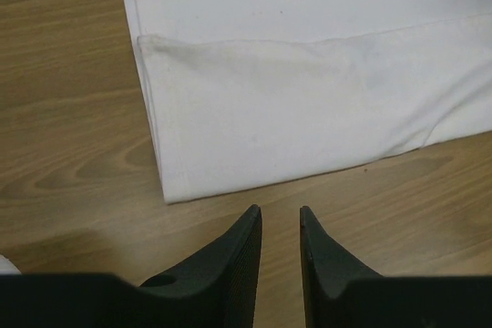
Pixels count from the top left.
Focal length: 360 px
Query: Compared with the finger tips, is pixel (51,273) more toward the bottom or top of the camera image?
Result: Bottom.
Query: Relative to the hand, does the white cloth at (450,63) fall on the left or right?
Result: Right.
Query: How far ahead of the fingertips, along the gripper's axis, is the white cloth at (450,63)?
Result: 227 mm.
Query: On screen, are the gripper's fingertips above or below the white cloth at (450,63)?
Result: Below.
